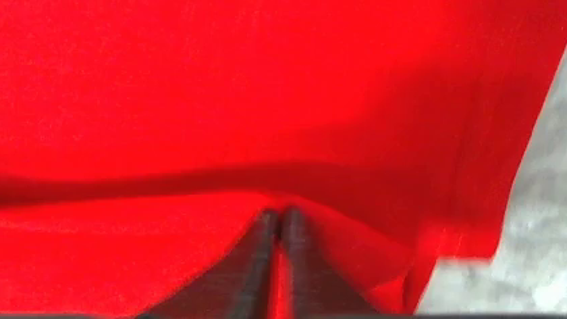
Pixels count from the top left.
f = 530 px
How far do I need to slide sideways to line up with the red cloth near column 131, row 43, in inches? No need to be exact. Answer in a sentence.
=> Centering the tool tip on the red cloth near column 131, row 43 calls for a sideways translation of 2 inches left.
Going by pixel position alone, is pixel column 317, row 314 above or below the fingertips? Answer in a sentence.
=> Pixel column 317, row 314 appears below the fingertips in the camera image.
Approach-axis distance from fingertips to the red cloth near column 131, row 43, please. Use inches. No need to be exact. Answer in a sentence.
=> The along-axis distance from the fingertips to the red cloth near column 131, row 43 works out to 2 inches.
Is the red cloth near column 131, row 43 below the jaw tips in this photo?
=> No.
